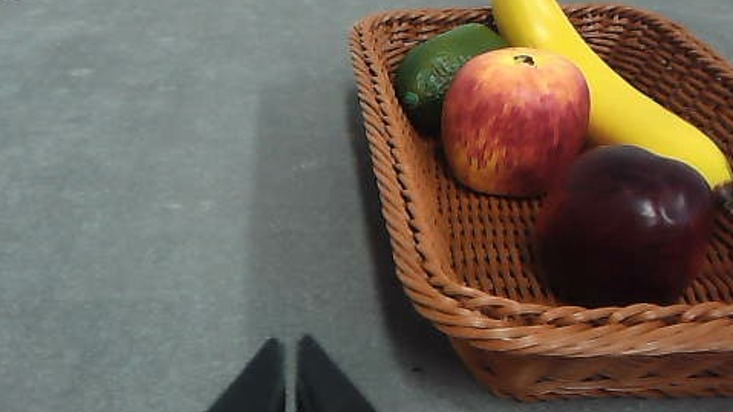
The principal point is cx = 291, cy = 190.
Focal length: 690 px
Along the camera axes (x right, y down, z forward), how far is the long yellow banana from the camera in each direction? Give signed values in mm.
(166, -37, 347)
